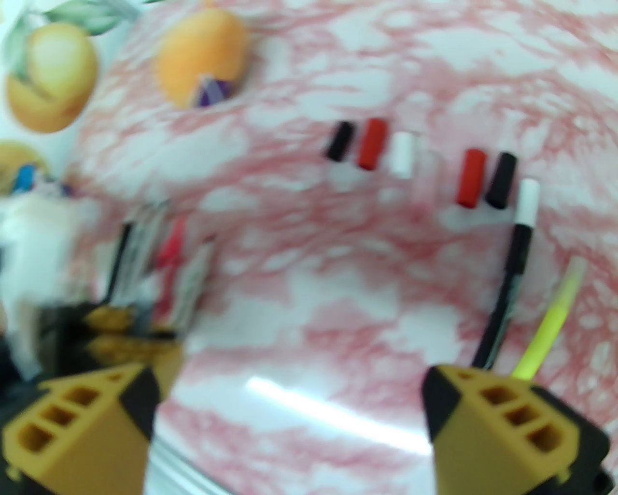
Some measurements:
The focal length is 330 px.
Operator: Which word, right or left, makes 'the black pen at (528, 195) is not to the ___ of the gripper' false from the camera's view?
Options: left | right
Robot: right
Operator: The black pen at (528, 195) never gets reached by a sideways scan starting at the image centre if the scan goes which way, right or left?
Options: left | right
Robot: left
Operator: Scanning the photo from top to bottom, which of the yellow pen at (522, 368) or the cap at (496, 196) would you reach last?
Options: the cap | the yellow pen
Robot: the yellow pen
